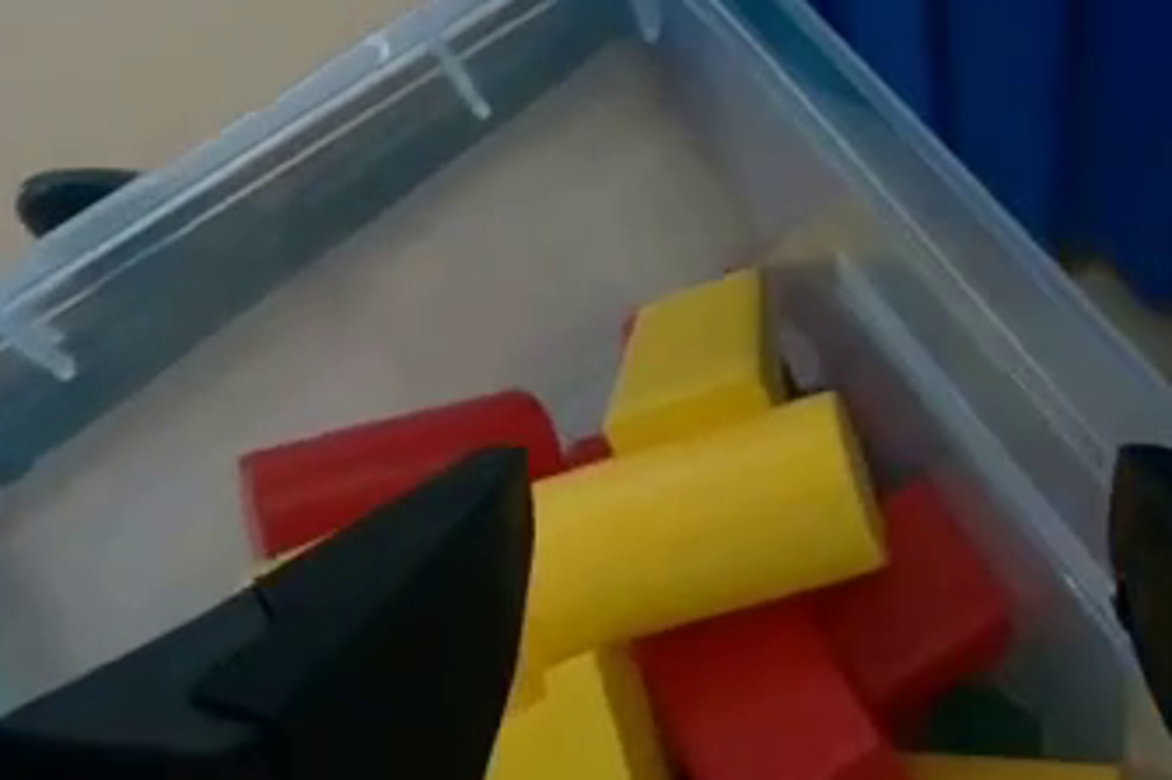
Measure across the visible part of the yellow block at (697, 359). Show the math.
Physical size ≈ 2.9 cm
Endpoints: (617, 383), (764, 339)
Size in pixels = √((764 - 617)² + (383 - 339)²) = 153 px
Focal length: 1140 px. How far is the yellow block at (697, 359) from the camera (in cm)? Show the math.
Distance from the camera = focal length · physical size / size in pixels = 1140 · 2.9 / 153 = 21.6 cm
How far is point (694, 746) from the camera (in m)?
0.18
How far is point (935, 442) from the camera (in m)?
0.18
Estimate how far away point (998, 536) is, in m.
0.17
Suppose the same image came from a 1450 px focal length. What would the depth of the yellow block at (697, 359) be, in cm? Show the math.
Distance from the camera = focal length · physical size / size in pixels = 1450 · 2.9 / 153 = 27.5 cm
